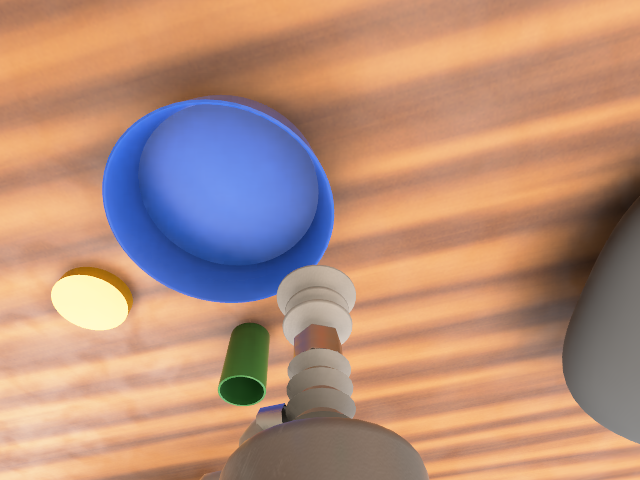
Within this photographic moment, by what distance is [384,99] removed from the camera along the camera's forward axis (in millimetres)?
188

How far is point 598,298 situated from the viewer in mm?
201

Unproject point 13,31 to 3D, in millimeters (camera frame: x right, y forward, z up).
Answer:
(-132, 168, 89)

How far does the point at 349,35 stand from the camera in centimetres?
17.4

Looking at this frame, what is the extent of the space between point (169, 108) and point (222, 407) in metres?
0.240

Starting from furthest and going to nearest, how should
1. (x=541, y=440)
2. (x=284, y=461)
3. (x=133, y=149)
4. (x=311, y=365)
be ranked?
(x=541, y=440), (x=133, y=149), (x=311, y=365), (x=284, y=461)

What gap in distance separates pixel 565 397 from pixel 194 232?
0.313m

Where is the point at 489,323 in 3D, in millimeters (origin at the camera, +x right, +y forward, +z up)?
(116, 269, -57)

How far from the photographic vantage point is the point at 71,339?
0.868 feet

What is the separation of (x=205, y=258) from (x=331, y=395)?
15.5 cm

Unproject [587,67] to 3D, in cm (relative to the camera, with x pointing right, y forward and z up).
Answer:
(12.5, 18.4, 8.1)

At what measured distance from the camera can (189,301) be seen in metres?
0.250

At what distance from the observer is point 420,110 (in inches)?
7.55

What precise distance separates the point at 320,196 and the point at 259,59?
6.9 cm

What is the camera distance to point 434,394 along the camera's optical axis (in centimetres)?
30.8

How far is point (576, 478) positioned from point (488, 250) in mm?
309

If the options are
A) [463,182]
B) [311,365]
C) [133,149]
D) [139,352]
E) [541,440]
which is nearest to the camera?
[311,365]

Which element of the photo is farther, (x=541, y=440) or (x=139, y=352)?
(x=541, y=440)

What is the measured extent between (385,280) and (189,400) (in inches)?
7.12

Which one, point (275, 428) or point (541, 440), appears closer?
point (275, 428)

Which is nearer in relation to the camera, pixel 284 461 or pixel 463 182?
pixel 284 461

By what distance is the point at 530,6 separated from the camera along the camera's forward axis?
0.557 ft

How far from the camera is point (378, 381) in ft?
0.977
